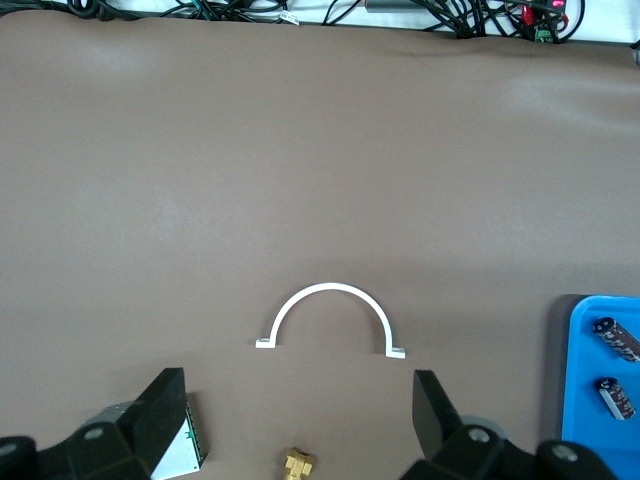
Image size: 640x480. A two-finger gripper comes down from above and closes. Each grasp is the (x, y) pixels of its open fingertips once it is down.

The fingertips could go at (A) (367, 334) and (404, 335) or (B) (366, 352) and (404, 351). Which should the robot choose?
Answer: A

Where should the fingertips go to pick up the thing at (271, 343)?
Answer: [[334, 296], [335, 275]]

